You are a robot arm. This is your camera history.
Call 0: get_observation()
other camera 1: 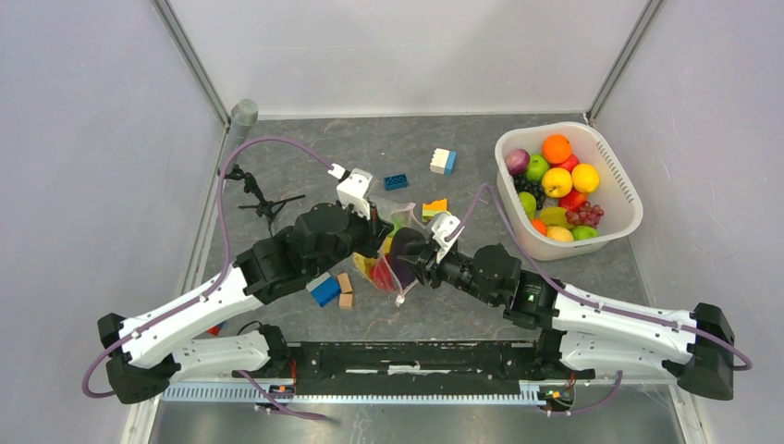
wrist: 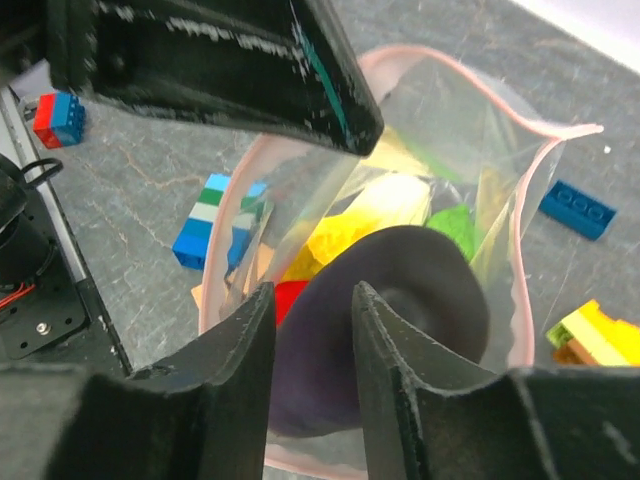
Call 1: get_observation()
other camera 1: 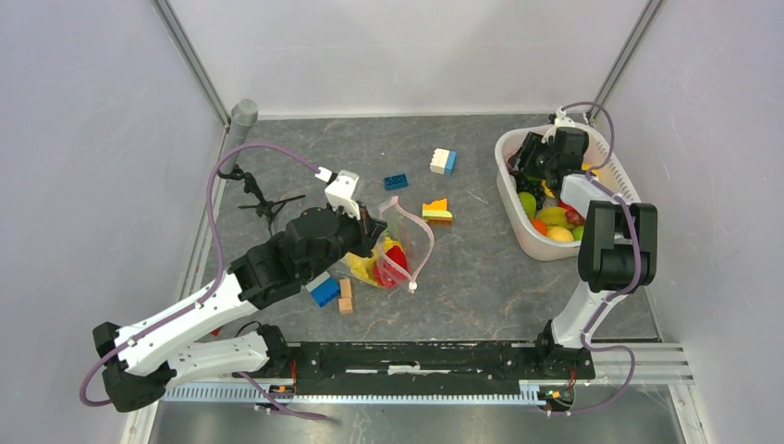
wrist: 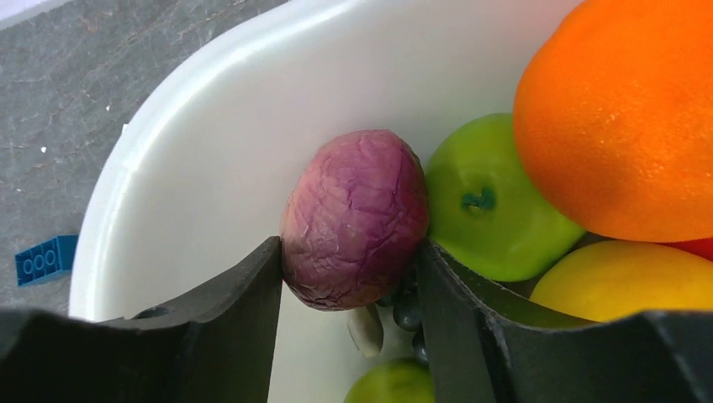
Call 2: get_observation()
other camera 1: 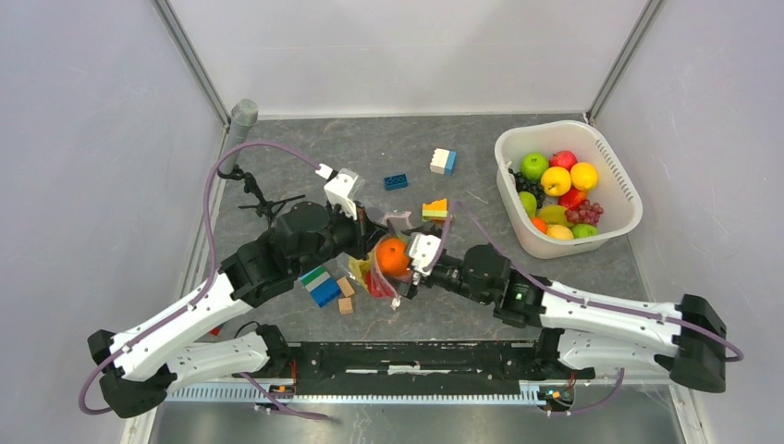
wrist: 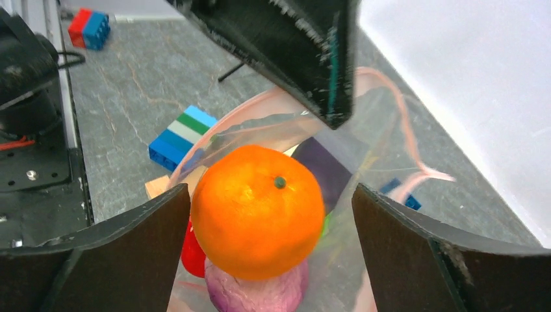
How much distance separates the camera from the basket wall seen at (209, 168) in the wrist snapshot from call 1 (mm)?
124 millimeters, roughly.
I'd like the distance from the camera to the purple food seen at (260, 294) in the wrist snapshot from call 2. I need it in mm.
Approximately 168 millimeters.
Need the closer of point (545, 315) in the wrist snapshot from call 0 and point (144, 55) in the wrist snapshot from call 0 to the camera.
Point (144, 55) in the wrist snapshot from call 0, it seems.
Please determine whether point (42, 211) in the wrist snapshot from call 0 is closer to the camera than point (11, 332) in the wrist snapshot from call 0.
No.
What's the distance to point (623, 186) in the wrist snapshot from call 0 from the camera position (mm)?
467 millimeters.
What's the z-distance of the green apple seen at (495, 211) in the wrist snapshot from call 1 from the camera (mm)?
Maybe 139 millimeters.
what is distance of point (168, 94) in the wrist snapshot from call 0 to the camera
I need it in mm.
Point (168, 94) in the wrist snapshot from call 0 sits about 114 millimeters away.
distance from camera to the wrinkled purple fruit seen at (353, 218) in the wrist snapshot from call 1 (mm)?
About 120 millimeters.
